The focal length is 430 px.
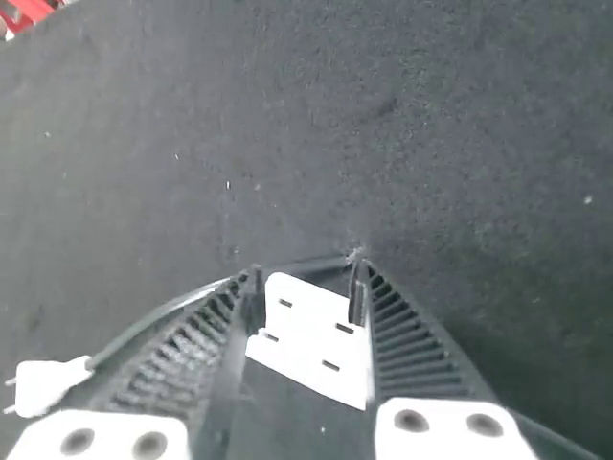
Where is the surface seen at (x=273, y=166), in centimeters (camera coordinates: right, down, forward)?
(-1.2, -2.5, 18.8)

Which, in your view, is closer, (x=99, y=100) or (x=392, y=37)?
(x=392, y=37)

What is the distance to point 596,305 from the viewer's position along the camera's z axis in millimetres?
122

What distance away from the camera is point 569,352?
12.2 centimetres

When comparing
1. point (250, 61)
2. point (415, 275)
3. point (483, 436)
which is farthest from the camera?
point (250, 61)

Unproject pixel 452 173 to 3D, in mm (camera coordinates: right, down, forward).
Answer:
(52, -17, 151)

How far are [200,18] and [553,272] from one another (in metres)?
0.21

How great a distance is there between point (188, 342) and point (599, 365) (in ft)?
0.36

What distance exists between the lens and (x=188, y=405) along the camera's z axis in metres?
0.08

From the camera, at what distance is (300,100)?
192mm

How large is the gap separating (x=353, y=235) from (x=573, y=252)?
0.07 m

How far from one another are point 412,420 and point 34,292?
0.23 m

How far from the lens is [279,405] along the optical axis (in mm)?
155

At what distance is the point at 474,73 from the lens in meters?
0.16

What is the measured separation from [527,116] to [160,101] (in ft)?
0.59

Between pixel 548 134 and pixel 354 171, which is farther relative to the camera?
pixel 354 171

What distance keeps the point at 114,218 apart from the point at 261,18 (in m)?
0.13

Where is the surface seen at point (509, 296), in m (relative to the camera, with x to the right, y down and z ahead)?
(0.063, 0.022, 0.133)

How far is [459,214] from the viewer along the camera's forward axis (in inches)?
5.76

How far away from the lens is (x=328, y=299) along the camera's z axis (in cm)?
15.1

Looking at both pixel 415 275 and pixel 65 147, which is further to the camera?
pixel 65 147

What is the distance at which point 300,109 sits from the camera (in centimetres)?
19.0

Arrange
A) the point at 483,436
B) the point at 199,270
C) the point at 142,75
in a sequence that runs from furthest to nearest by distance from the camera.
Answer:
1. the point at 142,75
2. the point at 199,270
3. the point at 483,436
